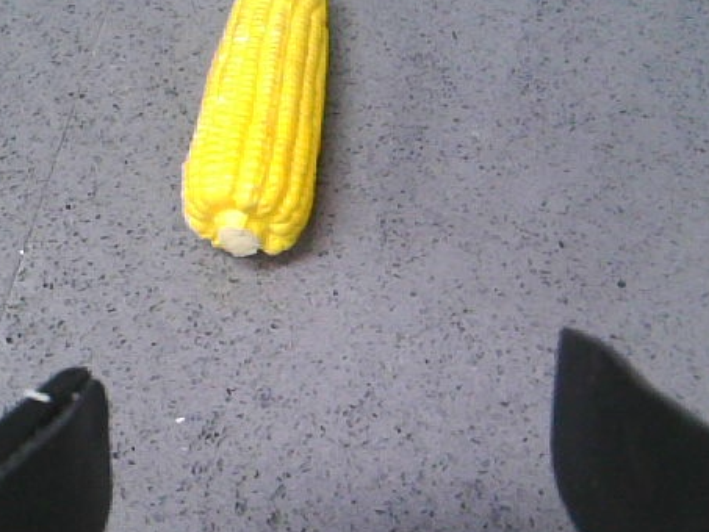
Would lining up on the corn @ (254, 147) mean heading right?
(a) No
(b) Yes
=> a
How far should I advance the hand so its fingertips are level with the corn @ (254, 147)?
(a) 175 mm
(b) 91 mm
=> a
